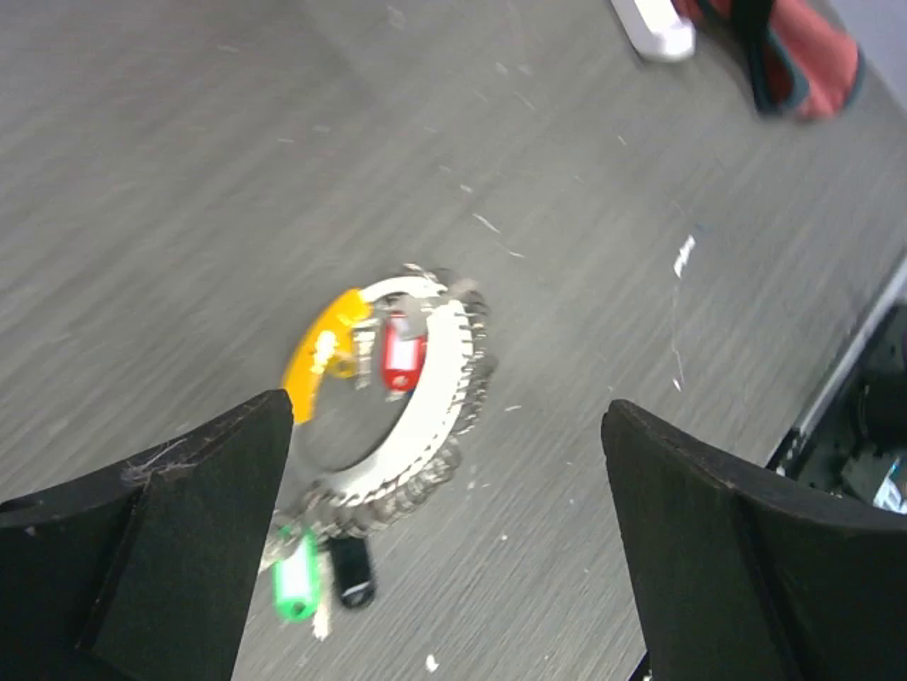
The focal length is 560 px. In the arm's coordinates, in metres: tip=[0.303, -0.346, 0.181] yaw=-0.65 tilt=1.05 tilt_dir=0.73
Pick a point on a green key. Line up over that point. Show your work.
Green key: at (294, 589)
Spot straight below the gripper: (353, 410)
Offset right in the image ≈ -0.028 m
Offset up in the image ≈ -0.093 m
Image right, in the arm's axes = (cos(yaw), sin(yaw)) = (cos(-0.65), sin(-0.65)) = (0.796, -0.605)
Image up, in the arm's axes = (-sin(yaw), cos(yaw)) = (0.605, 0.796)
Move = offset right · image right + offset up · image up = -0.028 · (0.796, -0.605) + (-0.093) · (0.605, 0.796) = (-0.079, -0.057) m
Target = tip + move = (0.303, -0.346) + (-0.079, -0.057) = (0.224, -0.403) m
Distance to move = √((-0.079)² + (-0.057)²) = 0.097 m
Lined up before moving (within 0.02 m)? 0.097 ≥ 0.02, so no
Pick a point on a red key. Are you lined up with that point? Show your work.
Red key: at (403, 356)
Spot straight below the gripper: (353, 410)
Offset right in the image ≈ 0.026 m
Offset up in the image ≈ 0.030 m
Image right, in the arm's axes = (cos(yaw), sin(yaw)) = (cos(-0.65), sin(-0.65)) = (0.796, -0.605)
Image up, in the arm's axes = (-sin(yaw), cos(yaw)) = (0.605, 0.796)
Move = offset right · image right + offset up · image up = 0.026 · (0.796, -0.605) + 0.030 · (0.605, 0.796) = (0.039, 0.008) m
Target = tip + move = (0.303, -0.346) + (0.039, 0.008) = (0.342, -0.338) m
Distance to move = √(0.039² + 0.008²) = 0.040 m
Lined up (within 0.02 m)? 0.040 ≥ 0.02, so no
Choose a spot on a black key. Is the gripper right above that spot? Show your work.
Black key: at (352, 566)
Spot straight below the gripper: (353, 410)
Offset right in the image ≈ 0.002 m
Offset up in the image ≈ -0.083 m
Image right, in the arm's axes = (cos(yaw), sin(yaw)) = (cos(-0.65), sin(-0.65)) = (0.796, -0.605)
Image up, in the arm's axes = (-sin(yaw), cos(yaw)) = (0.605, 0.796)
Move = offset right · image right + offset up · image up = 0.002 · (0.796, -0.605) + (-0.083) · (0.605, 0.796) = (-0.049, -0.067) m
Target = tip + move = (0.303, -0.346) + (-0.049, -0.067) = (0.254, -0.413) m
Distance to move = √((-0.049)² + (-0.067)²) = 0.083 m
Lined up (within 0.02 m)? 0.083 ≥ 0.02, so no
